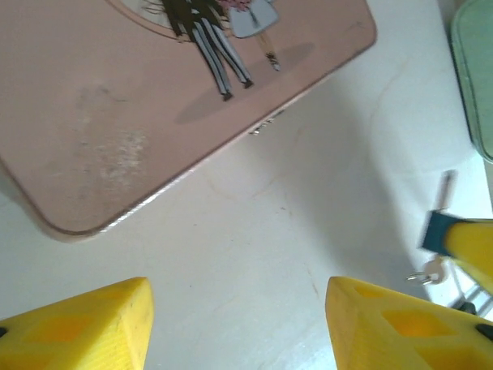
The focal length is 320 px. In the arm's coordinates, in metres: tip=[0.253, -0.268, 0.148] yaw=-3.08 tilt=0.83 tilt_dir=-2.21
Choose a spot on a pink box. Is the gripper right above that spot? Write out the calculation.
Pink box: pixel (112, 94)
Spot straight below the gripper: (119, 256)
Offset right in the image ≈ -0.028 m
Offset up in the image ≈ 0.071 m
Image right, in the arm's axes = (cos(yaw), sin(yaw)) = (cos(-3.08), sin(-3.08)) = (-0.998, -0.062)
Image up, in the arm's axes = (-sin(yaw), cos(yaw)) = (0.062, -0.998)
Move = offset right * image right + offset up * image up = -0.028 * (-0.998, -0.062) + 0.071 * (0.062, -0.998) = (0.032, -0.069) m
New position = tip + move = (0.253, -0.268) + (0.032, -0.069) = (0.285, -0.337) m
Distance to move = sqrt(0.032^2 + (-0.069)^2) = 0.076 m
Lined up (within 0.02 m)? 0.076 >= 0.02, so no
